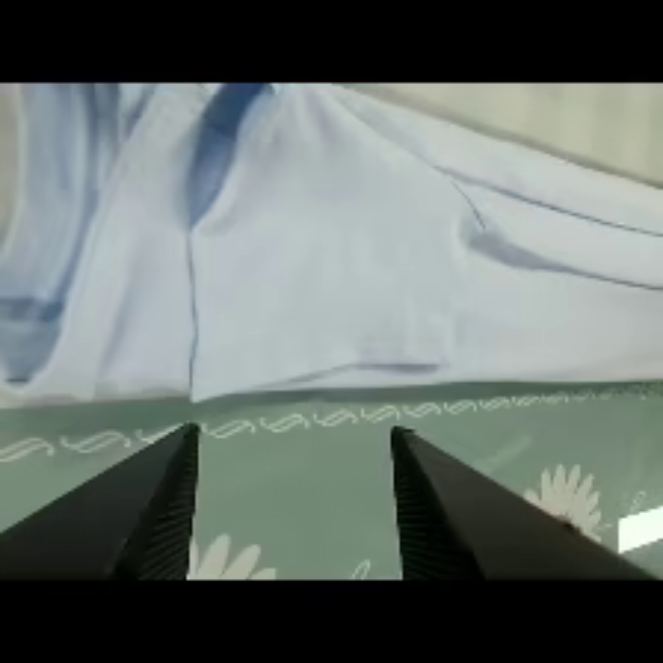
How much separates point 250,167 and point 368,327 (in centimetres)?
11.7

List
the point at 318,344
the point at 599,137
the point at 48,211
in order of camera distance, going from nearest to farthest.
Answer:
the point at 48,211 → the point at 318,344 → the point at 599,137

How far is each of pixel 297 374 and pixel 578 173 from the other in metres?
0.263

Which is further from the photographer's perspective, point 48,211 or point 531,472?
point 531,472

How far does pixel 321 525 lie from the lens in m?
0.406

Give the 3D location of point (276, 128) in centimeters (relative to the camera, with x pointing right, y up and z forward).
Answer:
(-1.6, 10.8, 35.9)

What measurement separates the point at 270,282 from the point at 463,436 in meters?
0.182

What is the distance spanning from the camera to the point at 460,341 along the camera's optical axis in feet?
1.500

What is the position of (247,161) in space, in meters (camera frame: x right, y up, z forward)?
(-0.031, 0.090, 0.352)

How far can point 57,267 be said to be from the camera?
0.307 m

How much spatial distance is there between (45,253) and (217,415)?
0.115 meters

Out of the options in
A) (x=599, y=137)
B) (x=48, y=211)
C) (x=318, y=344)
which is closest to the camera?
(x=48, y=211)

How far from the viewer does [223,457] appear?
36.5 centimetres

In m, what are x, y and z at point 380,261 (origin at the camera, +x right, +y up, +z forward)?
(0.041, 0.047, 0.411)

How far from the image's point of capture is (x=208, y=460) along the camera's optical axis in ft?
1.180

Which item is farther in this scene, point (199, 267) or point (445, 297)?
point (445, 297)

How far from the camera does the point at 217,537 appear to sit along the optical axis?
36.6 centimetres

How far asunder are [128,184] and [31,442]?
4.78 inches

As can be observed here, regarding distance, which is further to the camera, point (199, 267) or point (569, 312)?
point (569, 312)

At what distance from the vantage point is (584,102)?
0.496 m

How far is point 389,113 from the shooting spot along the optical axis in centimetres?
39.6

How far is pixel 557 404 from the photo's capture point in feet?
1.719

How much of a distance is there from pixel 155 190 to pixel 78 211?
3.7cm
